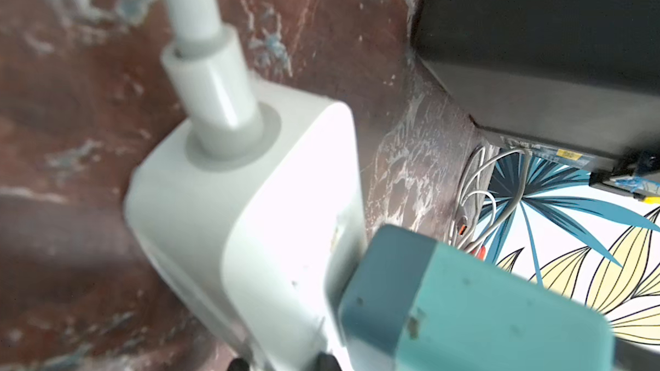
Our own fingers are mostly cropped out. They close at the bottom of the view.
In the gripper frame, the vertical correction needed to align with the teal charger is 1.1 inches up.
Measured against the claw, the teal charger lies right.
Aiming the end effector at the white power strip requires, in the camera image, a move up.
